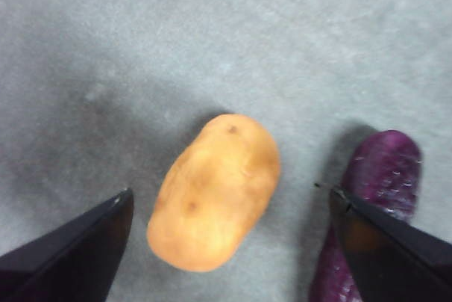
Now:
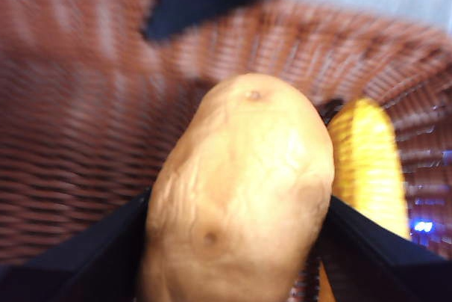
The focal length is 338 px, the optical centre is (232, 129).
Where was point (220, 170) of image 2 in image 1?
moved
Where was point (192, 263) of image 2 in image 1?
moved
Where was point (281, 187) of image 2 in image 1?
moved
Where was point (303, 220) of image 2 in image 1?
moved
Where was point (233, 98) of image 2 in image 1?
moved
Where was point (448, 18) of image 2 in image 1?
out of view
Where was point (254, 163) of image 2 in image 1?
moved
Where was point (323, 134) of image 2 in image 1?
moved
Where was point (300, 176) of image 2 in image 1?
moved
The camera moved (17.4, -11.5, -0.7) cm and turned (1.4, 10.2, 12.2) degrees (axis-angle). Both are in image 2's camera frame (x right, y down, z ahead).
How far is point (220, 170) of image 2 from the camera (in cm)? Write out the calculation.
Match in image 1: it moved, so can't triangulate
Depth by eye ≈ 8.8 cm
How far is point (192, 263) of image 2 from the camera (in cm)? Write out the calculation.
Match in image 1: it moved, so can't triangulate
Depth by eye ≈ 8.4 cm
